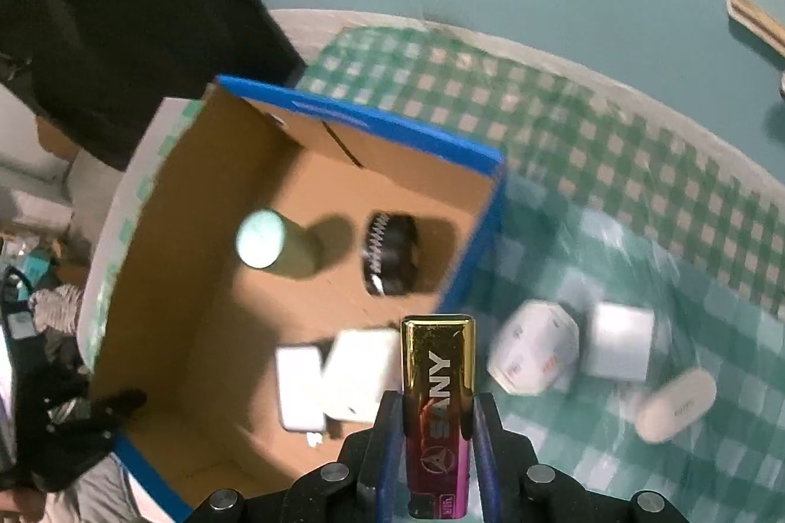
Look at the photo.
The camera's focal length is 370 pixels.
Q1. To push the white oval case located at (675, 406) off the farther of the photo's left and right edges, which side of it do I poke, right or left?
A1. right

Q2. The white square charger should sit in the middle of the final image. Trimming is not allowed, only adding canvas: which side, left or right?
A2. right

